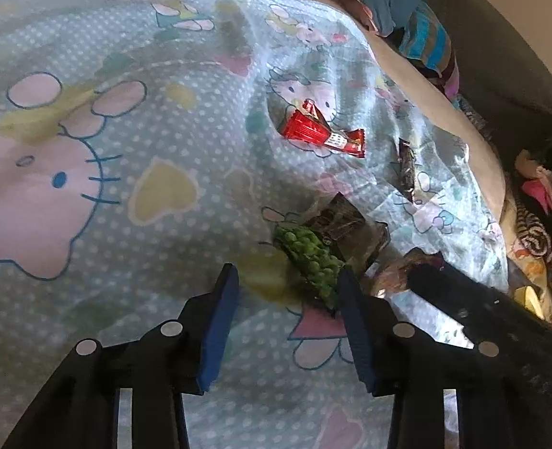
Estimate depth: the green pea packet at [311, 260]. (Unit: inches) 5.5 in
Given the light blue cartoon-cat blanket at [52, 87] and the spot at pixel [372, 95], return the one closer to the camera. the light blue cartoon-cat blanket at [52, 87]
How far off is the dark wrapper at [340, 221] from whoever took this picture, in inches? 6.5 in
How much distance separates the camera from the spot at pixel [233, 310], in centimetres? 10.8 cm
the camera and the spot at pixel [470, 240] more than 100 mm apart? yes
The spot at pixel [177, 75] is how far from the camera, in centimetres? 15.0 cm
